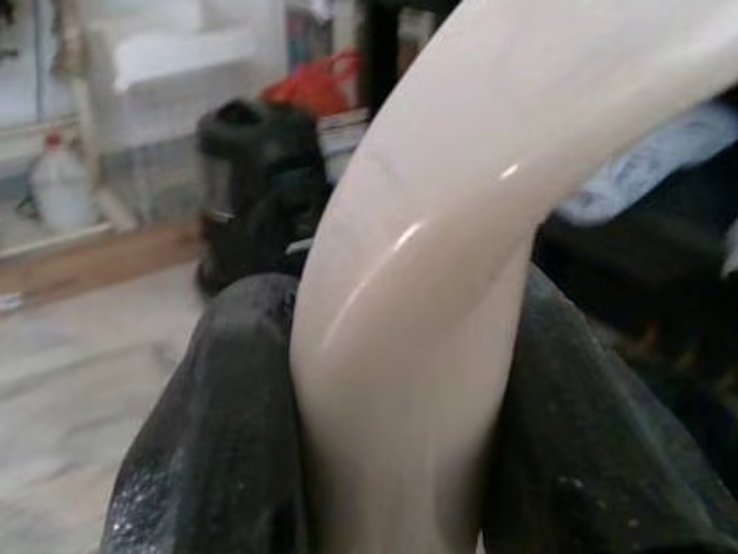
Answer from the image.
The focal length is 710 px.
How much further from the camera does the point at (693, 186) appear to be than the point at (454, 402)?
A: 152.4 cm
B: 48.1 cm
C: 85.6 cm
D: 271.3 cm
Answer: C
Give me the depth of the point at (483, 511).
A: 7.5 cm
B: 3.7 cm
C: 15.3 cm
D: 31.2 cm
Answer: A
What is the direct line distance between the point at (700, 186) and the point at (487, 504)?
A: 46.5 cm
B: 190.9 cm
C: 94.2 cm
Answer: C
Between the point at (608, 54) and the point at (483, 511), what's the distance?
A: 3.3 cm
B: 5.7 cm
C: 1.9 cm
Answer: B
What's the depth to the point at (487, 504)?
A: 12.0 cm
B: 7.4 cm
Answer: B
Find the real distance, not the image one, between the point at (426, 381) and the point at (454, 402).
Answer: 0.4 cm
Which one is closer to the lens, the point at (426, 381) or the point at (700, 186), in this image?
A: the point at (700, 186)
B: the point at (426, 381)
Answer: B
